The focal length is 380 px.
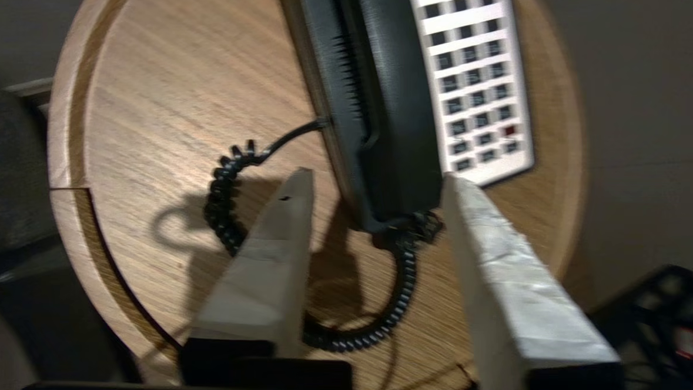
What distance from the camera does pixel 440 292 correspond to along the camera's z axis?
1.035ft

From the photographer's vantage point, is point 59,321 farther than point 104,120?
Yes

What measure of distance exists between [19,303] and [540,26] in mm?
662

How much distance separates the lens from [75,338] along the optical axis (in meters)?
0.548

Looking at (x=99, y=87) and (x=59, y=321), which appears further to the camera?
(x=59, y=321)

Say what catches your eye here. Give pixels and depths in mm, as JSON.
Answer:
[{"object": "handset", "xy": [389, 102], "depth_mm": 222}, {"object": "keypad", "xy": [471, 84], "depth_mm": 276}]

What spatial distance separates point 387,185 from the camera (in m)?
0.242

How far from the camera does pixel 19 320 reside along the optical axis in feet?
1.521

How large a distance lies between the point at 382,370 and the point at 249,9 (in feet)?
0.946

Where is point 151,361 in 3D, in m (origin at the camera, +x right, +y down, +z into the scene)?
(-0.126, 0.107, 0.241)

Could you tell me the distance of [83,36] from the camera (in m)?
0.236

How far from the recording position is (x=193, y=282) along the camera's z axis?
0.842 feet

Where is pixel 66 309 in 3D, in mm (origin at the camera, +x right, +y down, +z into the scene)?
(-416, 169, 553)

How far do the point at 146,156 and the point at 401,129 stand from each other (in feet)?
0.549

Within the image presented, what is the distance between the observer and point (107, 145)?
0.799 ft

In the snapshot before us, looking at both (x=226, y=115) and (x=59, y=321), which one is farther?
(x=59, y=321)

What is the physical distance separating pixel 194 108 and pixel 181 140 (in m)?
0.024

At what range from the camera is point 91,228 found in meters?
0.238
